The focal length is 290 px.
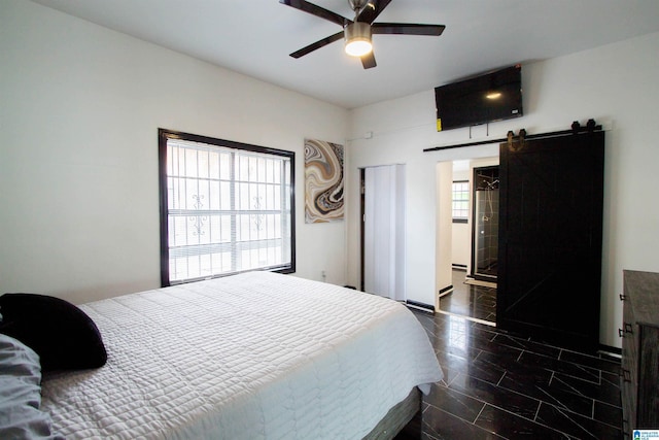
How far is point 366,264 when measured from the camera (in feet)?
15.6

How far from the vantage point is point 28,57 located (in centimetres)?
213

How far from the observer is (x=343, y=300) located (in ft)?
6.75

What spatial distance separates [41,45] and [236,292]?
7.79 ft

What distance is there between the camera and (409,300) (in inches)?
167

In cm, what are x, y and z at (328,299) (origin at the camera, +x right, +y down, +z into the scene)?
(0, 57, 208)

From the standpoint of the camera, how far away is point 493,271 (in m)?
5.68

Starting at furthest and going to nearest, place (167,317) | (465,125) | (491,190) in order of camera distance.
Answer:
(491,190) → (465,125) → (167,317)

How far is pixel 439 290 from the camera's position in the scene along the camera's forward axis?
4.24 m

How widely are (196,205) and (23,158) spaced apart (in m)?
1.31

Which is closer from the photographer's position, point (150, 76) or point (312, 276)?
point (150, 76)

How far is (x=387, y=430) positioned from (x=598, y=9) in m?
3.37

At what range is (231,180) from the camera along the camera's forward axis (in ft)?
11.2

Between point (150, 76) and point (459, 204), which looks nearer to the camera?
point (150, 76)

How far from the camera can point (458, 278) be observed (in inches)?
230

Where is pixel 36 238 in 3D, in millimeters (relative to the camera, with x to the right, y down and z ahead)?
(-2212, 140, 2186)

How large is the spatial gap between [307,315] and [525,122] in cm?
322

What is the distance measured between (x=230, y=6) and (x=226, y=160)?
153 centimetres

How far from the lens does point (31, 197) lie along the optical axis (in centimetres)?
216

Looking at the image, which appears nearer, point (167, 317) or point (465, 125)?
point (167, 317)

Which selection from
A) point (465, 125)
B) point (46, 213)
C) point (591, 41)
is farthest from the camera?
point (465, 125)

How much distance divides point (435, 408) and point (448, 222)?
3224 mm

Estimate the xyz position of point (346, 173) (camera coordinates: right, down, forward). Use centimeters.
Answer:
(28, -77, 484)
